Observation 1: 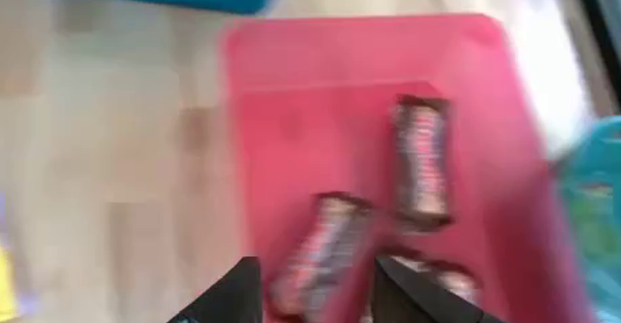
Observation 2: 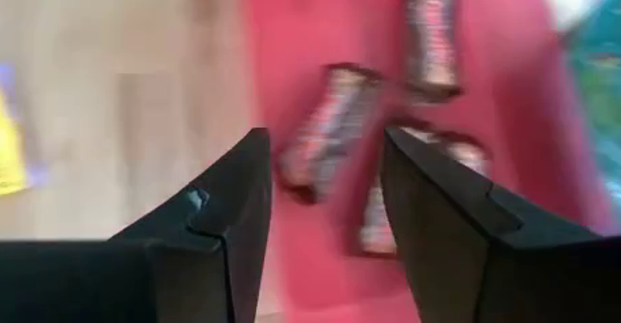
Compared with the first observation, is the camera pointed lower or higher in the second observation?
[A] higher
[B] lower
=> [B]
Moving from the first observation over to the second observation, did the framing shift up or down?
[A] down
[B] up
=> [A]
